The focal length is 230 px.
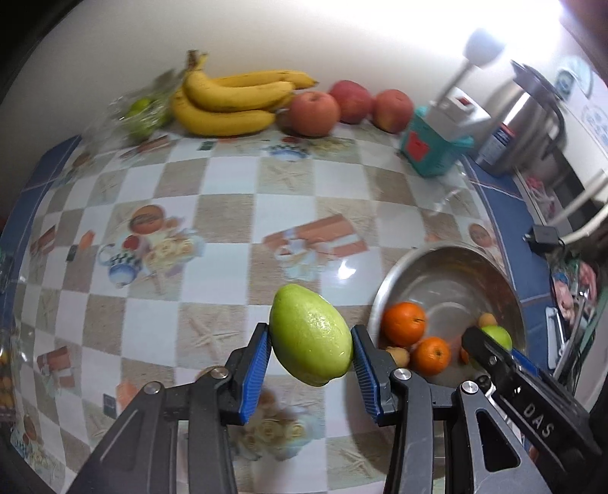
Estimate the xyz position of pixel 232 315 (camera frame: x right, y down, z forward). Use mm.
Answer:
(-67, 43, 195)

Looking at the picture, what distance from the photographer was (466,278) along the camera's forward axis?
233 mm

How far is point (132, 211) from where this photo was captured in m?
0.220

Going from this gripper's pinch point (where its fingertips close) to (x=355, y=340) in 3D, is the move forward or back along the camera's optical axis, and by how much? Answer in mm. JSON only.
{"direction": "back", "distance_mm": 25}

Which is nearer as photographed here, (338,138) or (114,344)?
(114,344)

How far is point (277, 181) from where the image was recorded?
254 millimetres

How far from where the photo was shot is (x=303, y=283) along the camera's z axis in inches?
8.44

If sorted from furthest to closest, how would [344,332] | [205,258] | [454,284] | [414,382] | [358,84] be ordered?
[358,84] > [454,284] > [205,258] > [344,332] > [414,382]

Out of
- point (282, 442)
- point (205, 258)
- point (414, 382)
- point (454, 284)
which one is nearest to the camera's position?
point (414, 382)

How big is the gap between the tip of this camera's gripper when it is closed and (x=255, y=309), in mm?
84

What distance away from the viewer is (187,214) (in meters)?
0.226

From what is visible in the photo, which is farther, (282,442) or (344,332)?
(282,442)

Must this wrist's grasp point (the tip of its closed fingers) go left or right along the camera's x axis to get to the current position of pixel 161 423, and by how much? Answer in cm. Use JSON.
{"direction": "left", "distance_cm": 4.8}

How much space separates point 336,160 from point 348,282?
6.52 inches

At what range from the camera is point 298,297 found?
11.0 cm

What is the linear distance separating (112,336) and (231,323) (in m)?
0.136

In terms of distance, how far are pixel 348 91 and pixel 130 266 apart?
0.376 meters

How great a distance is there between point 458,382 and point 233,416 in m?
0.239

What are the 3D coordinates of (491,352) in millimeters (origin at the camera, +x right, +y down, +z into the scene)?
(110, 51, 101)

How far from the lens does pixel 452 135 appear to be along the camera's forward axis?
20.5 centimetres

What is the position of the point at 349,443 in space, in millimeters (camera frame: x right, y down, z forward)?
(37, 157, 162)

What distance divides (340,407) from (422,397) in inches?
5.42

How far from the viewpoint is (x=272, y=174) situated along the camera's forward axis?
0.257m

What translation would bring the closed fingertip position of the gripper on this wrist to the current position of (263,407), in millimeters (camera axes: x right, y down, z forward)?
(-37, 83, 38)

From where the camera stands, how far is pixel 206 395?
0.065 m

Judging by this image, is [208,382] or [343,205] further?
[343,205]

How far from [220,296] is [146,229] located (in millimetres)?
125
